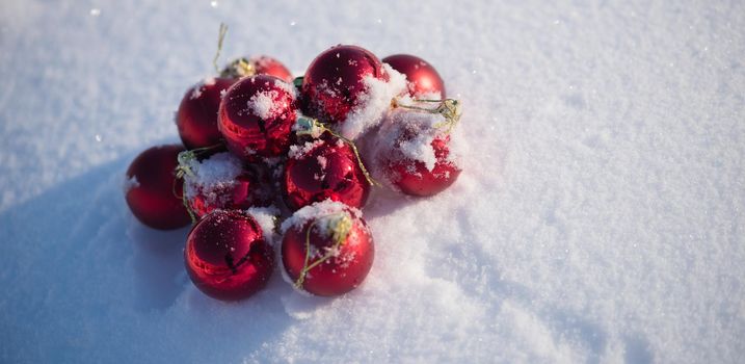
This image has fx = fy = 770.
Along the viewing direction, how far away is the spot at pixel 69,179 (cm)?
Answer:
Close to 64.1 cm.
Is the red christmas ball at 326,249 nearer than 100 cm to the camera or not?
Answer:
yes
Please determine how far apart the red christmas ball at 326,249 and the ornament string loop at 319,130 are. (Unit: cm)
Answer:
That's roughly 8.2 cm.
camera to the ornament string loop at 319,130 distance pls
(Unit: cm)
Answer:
Roughly 50.6 cm from the viewpoint.
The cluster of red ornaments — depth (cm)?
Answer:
50.5 cm, roughly.
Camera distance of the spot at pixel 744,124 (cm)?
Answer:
Maybe 55.4 cm.
